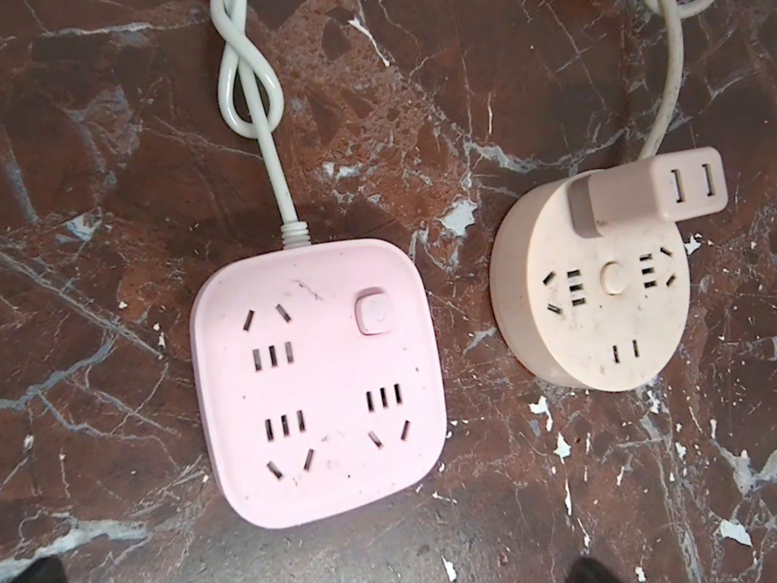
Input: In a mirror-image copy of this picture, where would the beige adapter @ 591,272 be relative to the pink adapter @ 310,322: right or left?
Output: Left
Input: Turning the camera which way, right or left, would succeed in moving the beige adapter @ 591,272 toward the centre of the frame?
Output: Right
